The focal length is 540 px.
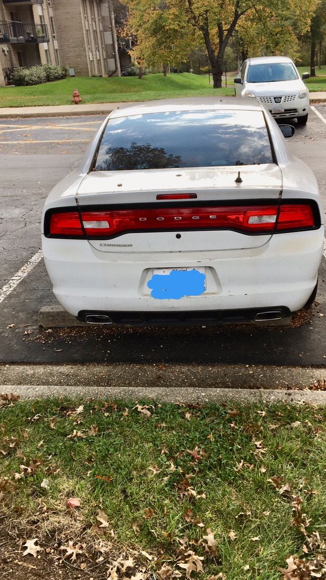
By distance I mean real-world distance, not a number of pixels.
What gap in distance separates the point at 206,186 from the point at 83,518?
75.4 inches

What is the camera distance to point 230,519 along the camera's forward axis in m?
2.44

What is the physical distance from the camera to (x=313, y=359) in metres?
3.78

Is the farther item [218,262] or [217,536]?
[218,262]

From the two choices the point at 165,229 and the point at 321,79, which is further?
the point at 321,79

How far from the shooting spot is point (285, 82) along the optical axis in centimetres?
1447

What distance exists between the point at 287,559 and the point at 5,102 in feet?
90.0

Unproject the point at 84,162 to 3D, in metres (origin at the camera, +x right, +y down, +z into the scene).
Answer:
(-0.60, -0.96, 4.12)

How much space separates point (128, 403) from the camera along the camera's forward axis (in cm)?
332

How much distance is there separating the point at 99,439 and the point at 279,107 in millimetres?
12490

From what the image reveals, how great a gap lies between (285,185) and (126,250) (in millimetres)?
1035

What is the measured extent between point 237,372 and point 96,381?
3.14ft

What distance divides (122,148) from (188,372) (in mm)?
1728

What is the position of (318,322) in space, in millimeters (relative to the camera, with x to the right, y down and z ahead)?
(1231, 261, 4287)

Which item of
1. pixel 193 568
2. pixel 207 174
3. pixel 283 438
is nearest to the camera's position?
pixel 193 568

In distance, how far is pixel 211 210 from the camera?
10.4 feet

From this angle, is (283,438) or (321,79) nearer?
(283,438)

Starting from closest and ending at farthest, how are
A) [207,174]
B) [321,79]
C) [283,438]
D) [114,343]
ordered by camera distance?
[283,438], [207,174], [114,343], [321,79]

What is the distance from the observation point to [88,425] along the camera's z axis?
315 cm

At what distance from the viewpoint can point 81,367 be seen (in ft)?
12.6

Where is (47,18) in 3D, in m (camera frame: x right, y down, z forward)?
(-10.45, -24.59, 49.57)

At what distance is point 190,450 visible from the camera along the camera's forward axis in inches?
115

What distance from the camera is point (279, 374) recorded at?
11.9 ft
